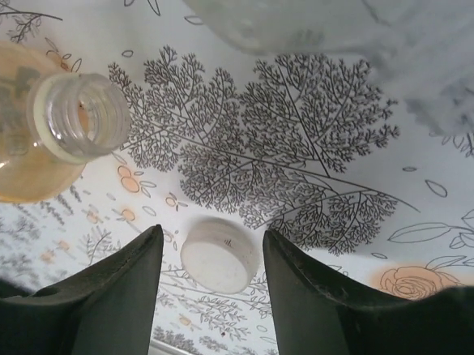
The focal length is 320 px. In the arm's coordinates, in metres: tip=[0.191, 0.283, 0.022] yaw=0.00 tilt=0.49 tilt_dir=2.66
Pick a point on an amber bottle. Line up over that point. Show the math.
Amber bottle: pixel (4, 154)
Where the gripper would land: (219, 224)
Gap right in the picture ≈ -0.064 m
Gap up in the picture ≈ 0.048 m
Picture right, in the arm's axes = (cos(yaw), sin(yaw)) = (cos(0.00), sin(0.00)) = (1.000, 0.000)
Picture up, in the arm's axes = (-sin(yaw), cos(yaw)) = (0.000, 1.000)
Move = gap right · picture right + gap up · picture up = -0.064 · (1.000, 0.000) + 0.048 · (0.000, 1.000) = (-0.064, 0.048) m
New position = tip + move = (0.191, 0.283) + (-0.064, 0.048) = (0.127, 0.331) m
Distance to move = √((-0.064)² + 0.048²) = 0.080 m
Lined up already (within 0.02 m)? 0.080 ≥ 0.02, so no
